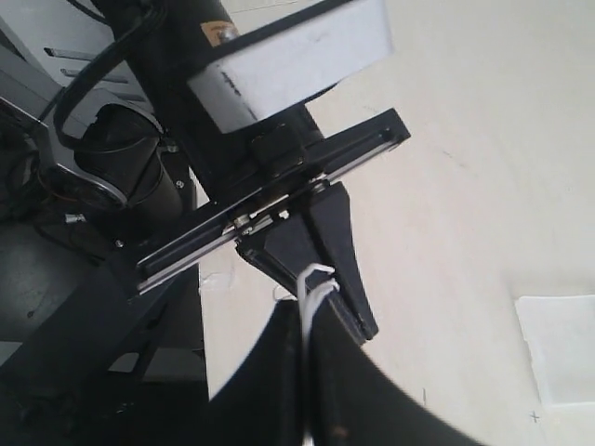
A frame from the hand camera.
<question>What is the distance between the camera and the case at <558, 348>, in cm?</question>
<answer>48.5 cm.</answer>
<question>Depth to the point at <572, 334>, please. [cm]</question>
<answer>49.1 cm.</answer>
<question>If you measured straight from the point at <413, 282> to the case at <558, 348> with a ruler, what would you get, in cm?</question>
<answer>15.9 cm.</answer>
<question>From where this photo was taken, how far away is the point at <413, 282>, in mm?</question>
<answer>530 mm.</answer>
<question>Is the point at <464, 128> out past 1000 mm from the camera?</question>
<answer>Nope.</answer>
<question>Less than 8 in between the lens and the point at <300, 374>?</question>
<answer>Yep.</answer>
